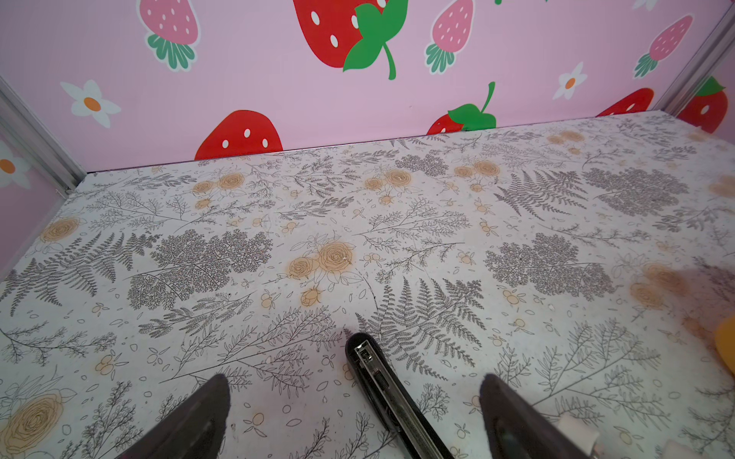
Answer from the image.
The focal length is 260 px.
**depth check: the surface at <340, 122> vs the surface at <218, 207>, which is farther**
The surface at <340, 122>.

**What depth would a depth sensor at the camera report for the surface at <461, 442>?**
194 mm.

**depth of the surface at <108, 266>**
303 mm.

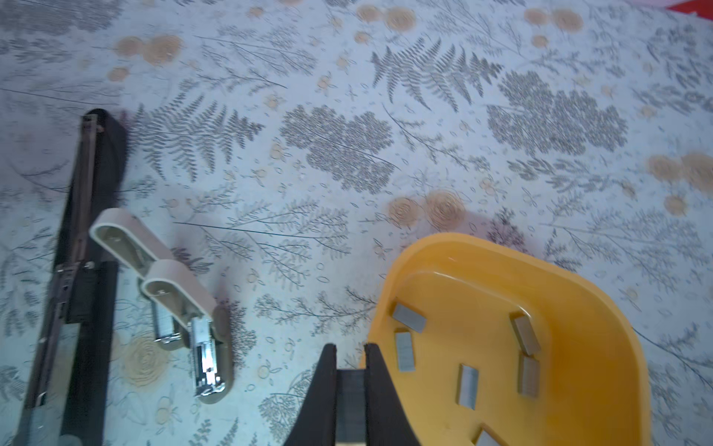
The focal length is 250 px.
**depth check: the surface at <442, 228> vs the surface at <314, 107>, which is farther**
The surface at <314, 107>.

**What depth would a depth sensor at the camera report for the surface at <337, 206>?**
246 mm.

**depth of the surface at <557, 388>**
193 mm.

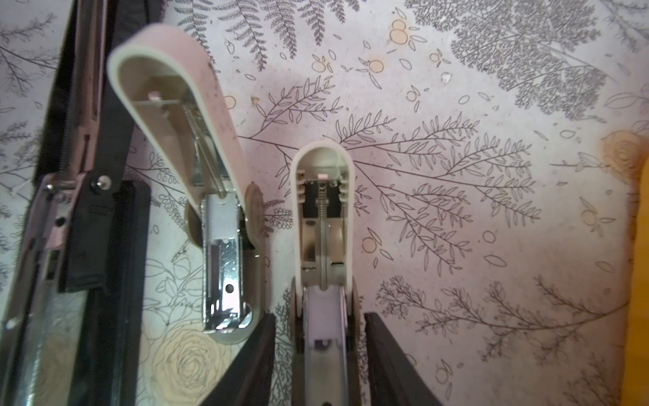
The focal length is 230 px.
**What depth would a depth sensor at the camera report for the surface at <456, 278>?**
114 mm.

**depth of the surface at <463, 205>**
120 mm.

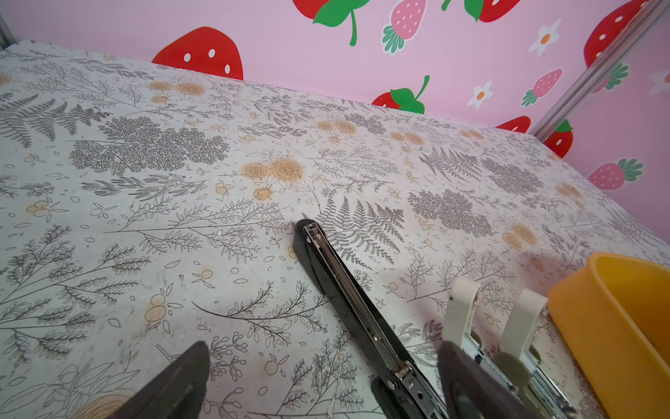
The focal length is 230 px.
**What depth would a depth sensor at the camera report for the surface at <140, 387>?**
148 mm.

**depth of the surface at <423, 81>**
545 mm.

